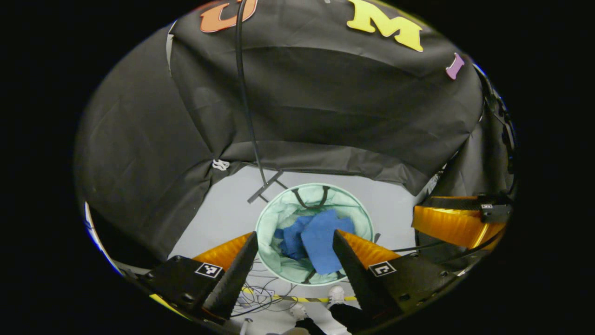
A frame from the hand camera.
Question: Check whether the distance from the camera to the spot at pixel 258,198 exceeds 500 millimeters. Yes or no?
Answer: yes

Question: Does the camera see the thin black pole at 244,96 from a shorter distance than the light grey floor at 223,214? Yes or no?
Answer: yes

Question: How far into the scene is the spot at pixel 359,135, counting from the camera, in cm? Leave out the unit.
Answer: 66.1

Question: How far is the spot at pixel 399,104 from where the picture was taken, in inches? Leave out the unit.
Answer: 18.3

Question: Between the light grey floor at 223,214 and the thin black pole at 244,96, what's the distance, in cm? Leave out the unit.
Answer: 73.6

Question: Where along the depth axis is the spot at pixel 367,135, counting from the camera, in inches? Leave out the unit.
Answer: 25.6

